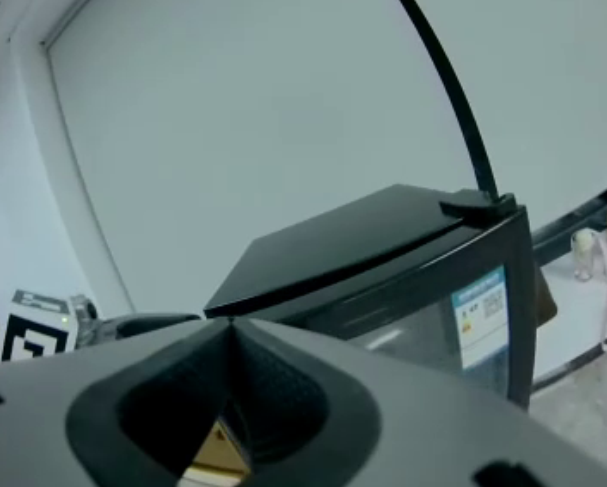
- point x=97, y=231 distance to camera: 1.12 m
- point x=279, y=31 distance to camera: 0.76 m
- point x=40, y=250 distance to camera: 1.05 m
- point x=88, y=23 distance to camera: 0.74 m
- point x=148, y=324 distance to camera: 0.24 m
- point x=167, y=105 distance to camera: 0.89 m
